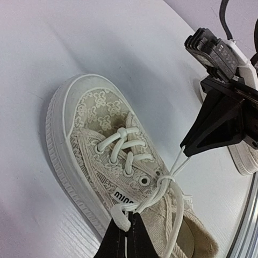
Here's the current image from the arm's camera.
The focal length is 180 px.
From the lens, the knot located at (163, 181) is about 0.165 metres away.
Ranking point (158, 177) and point (253, 239) by depth, the farther comes out as point (253, 239).
Along the camera's viewing axis, point (198, 188) is 0.266 metres out.
The z-distance from the camera to point (10, 198) is 0.139 metres.
Of point (188, 47) and point (73, 14), the camera is closer to point (188, 47).
